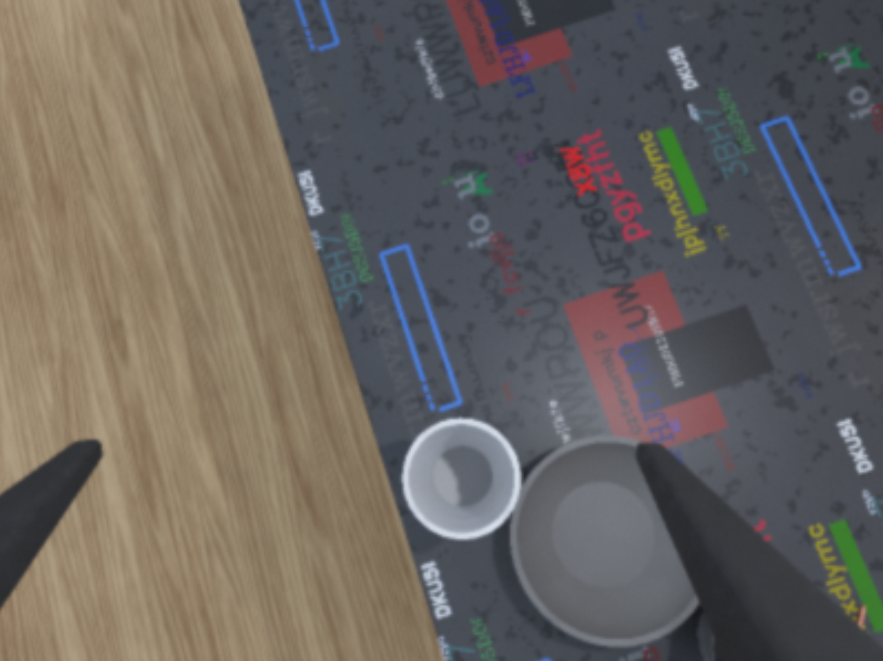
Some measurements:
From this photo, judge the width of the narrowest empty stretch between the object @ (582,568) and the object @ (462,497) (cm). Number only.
1.1
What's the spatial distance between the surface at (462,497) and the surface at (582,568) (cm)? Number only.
9.4
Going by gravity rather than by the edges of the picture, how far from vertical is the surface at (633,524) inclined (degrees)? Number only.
90
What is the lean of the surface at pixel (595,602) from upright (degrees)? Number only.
52
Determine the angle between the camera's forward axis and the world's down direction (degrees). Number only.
11
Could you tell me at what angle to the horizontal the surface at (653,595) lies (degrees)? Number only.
42
